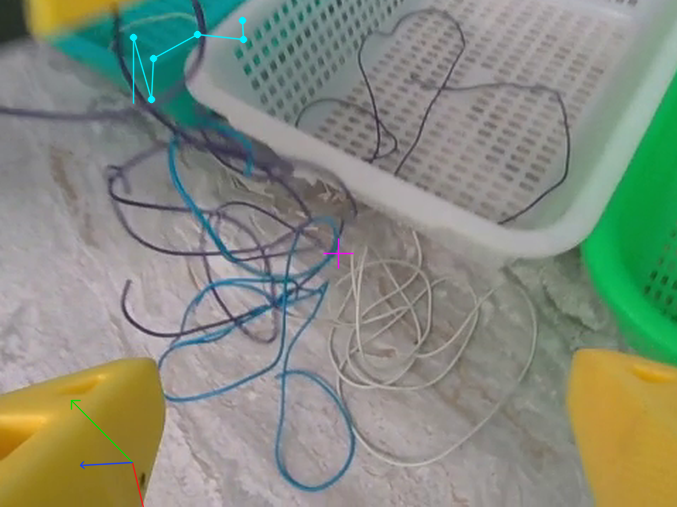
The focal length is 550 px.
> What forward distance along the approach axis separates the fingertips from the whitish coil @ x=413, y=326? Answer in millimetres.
199
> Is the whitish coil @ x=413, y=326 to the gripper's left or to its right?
right
